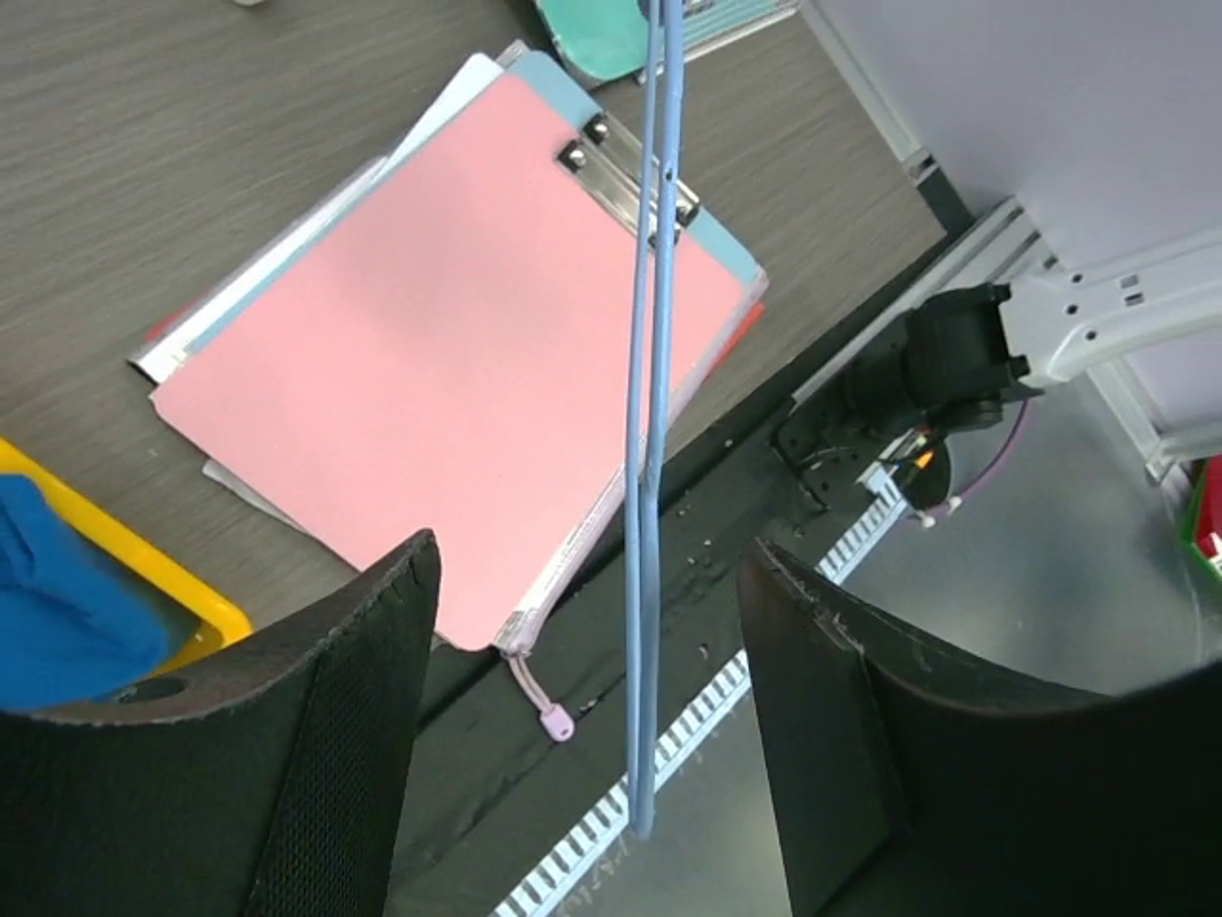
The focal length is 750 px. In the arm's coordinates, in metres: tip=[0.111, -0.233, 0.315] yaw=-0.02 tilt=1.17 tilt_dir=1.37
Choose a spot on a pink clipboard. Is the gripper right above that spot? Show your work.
Pink clipboard: pixel (426, 377)
Spot straight below the gripper: (390, 621)
Offset right in the picture ~ 0.008 m
Offset up in the picture ~ 0.138 m
Picture right, in the arm's axes = (cos(yaw), sin(yaw)) = (cos(-0.02), sin(-0.02)) = (1.000, -0.020)
Picture up, in the arm's axes = (-sin(yaw), cos(yaw)) = (0.020, 1.000)
Move = offset right * picture right + offset up * picture up = 0.008 * (1.000, -0.020) + 0.138 * (0.020, 1.000) = (0.011, 0.138) m
New position = tip + move = (0.111, -0.233) + (0.011, 0.138) = (0.122, -0.095) m
Distance to move = sqrt(0.011**2 + 0.138**2) = 0.138 m
Lined up (within 0.02 m)? 0.138 >= 0.02, so no
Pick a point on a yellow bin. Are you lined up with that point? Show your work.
Yellow bin: pixel (222, 621)
Spot straight below the gripper: (390, 621)
Offset right in the picture ~ -0.081 m
Offset up in the picture ~ -0.005 m
Picture right, in the arm's axes = (cos(yaw), sin(yaw)) = (cos(-0.02), sin(-0.02)) = (1.000, -0.020)
Picture up, in the arm's axes = (-sin(yaw), cos(yaw)) = (0.020, 1.000)
Move = offset right * picture right + offset up * picture up = -0.081 * (1.000, -0.020) + (-0.005) * (0.020, 1.000) = (-0.081, -0.003) m
New position = tip + move = (0.111, -0.233) + (-0.081, -0.003) = (0.030, -0.236) m
Distance to move = sqrt((-0.081)**2 + (-0.003)**2) = 0.081 m
Lined up (within 0.02 m)? 0.081 >= 0.02, so no
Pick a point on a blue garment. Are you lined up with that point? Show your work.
Blue garment: pixel (79, 639)
Spot straight below the gripper: (390, 621)
Offset right in the picture ~ -0.136 m
Offset up in the picture ~ -0.013 m
Picture right, in the arm's axes = (cos(yaw), sin(yaw)) = (cos(-0.02), sin(-0.02)) = (1.000, -0.020)
Picture up, in the arm's axes = (-sin(yaw), cos(yaw)) = (0.020, 1.000)
Move = offset right * picture right + offset up * picture up = -0.136 * (1.000, -0.020) + (-0.013) * (0.020, 1.000) = (-0.136, -0.010) m
New position = tip + move = (0.111, -0.233) + (-0.136, -0.010) = (-0.025, -0.243) m
Distance to move = sqrt((-0.136)**2 + (-0.010)**2) = 0.136 m
Lined up (within 0.02 m)? 0.136 >= 0.02, so no
